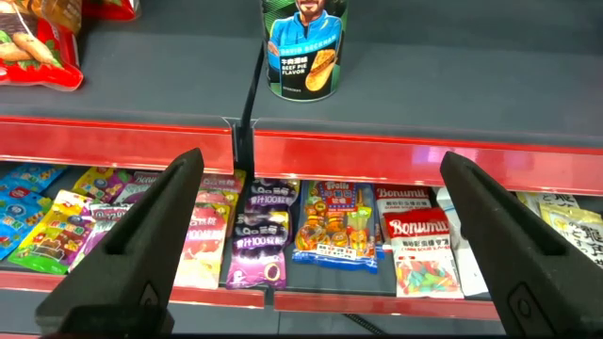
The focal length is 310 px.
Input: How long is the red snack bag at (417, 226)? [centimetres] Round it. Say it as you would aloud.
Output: Seventeen centimetres.
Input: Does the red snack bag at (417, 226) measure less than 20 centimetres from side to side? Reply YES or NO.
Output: YES.
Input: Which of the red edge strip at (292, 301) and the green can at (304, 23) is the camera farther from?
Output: The red edge strip.
